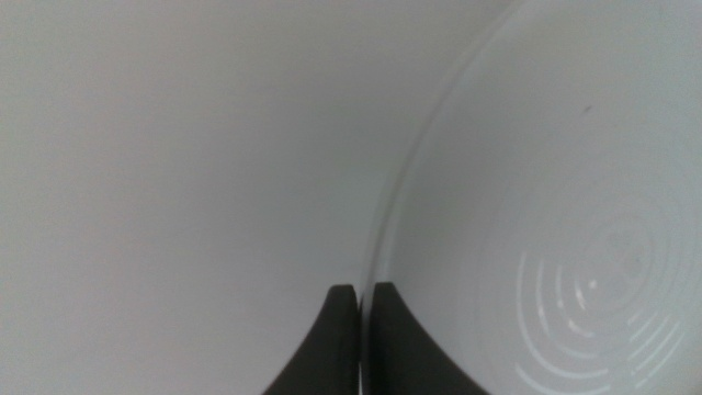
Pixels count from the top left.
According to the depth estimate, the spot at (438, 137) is 15 cm from the camera.
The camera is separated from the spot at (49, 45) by 19 cm.
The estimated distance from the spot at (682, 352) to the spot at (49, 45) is 27 cm.
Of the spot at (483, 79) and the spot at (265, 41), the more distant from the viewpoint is the spot at (265, 41).
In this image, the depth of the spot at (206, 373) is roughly 22 cm.
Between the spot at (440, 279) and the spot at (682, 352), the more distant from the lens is the spot at (682, 352).
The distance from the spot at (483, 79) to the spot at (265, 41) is 11 cm.
